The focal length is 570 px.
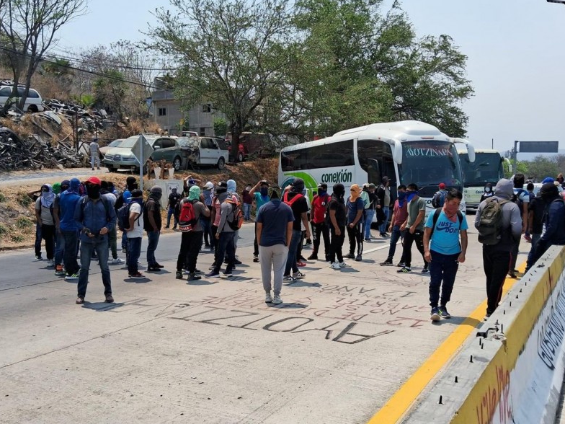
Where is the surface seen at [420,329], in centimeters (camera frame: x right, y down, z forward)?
(170, 144, 701)

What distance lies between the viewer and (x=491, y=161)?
30.5 m

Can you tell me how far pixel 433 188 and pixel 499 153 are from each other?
41.7ft

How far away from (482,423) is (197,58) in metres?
27.4

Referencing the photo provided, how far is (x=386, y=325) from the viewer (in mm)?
7186

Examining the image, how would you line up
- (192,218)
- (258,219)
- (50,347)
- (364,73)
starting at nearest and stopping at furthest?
(50,347), (258,219), (192,218), (364,73)

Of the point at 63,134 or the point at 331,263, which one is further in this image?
the point at 63,134

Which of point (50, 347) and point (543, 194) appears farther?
point (543, 194)

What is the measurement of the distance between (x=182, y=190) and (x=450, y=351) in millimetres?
20114

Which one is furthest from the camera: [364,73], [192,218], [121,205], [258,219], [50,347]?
[364,73]

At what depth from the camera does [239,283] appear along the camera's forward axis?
10287 millimetres

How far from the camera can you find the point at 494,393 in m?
3.35

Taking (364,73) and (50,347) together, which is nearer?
(50,347)

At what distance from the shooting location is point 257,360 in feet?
19.1

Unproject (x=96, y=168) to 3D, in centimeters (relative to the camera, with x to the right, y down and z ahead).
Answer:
(-949, -223, 2917)

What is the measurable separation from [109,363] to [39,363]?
71 centimetres

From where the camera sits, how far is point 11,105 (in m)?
33.5

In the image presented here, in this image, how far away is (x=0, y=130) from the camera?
1036 inches

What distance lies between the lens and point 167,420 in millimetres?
4384

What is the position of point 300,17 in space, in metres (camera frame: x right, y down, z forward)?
(0.88, -9.71, 28.52)

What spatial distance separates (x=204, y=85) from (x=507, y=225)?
2406 cm

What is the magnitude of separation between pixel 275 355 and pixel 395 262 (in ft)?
25.0

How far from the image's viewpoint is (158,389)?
5.04 m
